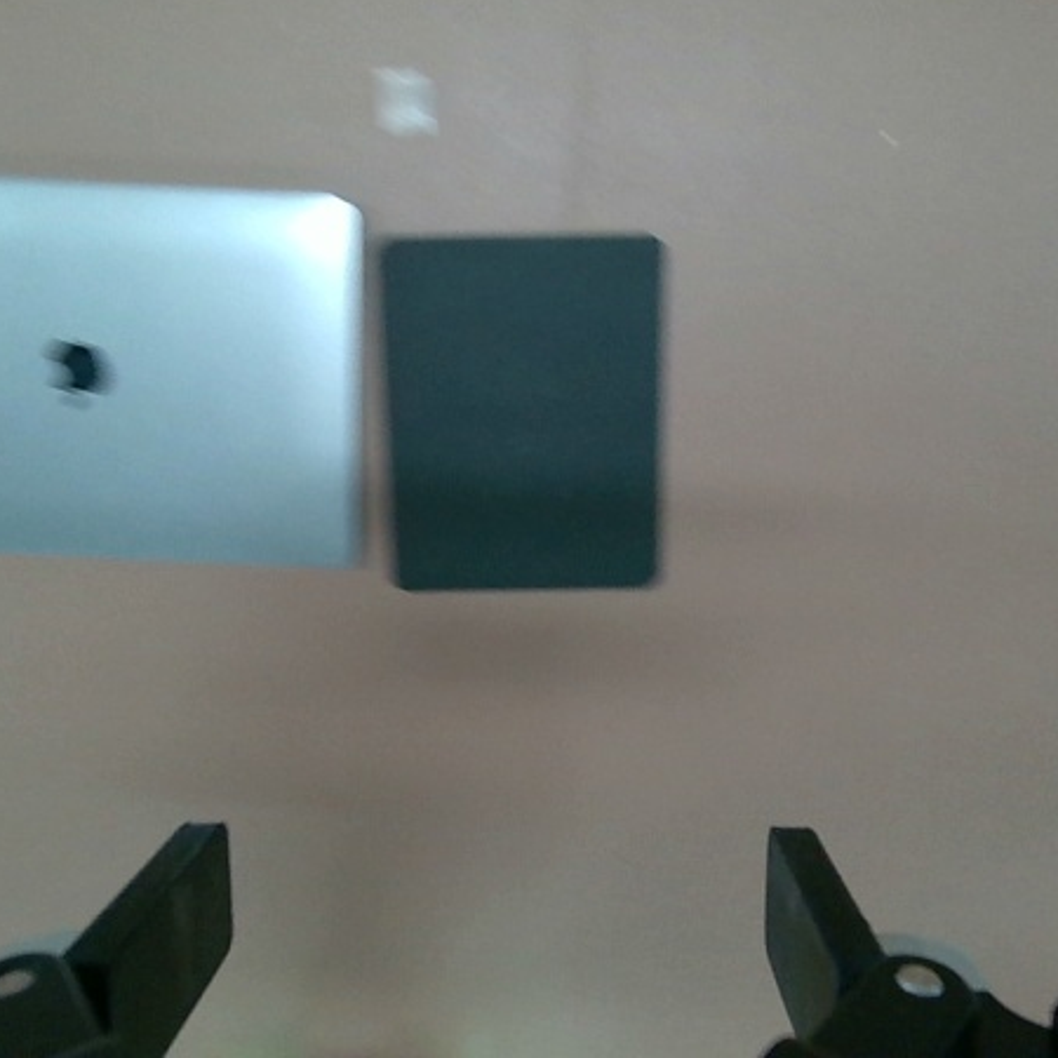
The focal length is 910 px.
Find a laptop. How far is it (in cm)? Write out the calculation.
Position in the image: (71, 370)
Opposite edges: (70, 554), (86, 185)
Span in the image = √((86 − 70)² + (554 − 185)²) = 369 px
Physical span ≈ 21.1 cm
Depth = focal length × physical span ÷ span in the image = 910 × 21.1 ÷ 369 = 52.0 cm
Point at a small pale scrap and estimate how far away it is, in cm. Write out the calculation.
Position in the image: (400, 92)
Opposite edges: (405, 69), (405, 135)
Span in the image = 135 − 69 = 66 px
Physical span ≈ 3.4 cm
Depth = focal length × physical span ÷ span in the image = 910 × 3.4 ÷ 66 = 46.9 cm
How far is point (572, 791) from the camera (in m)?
0.588
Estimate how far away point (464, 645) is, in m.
0.563
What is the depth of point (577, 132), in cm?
49.5
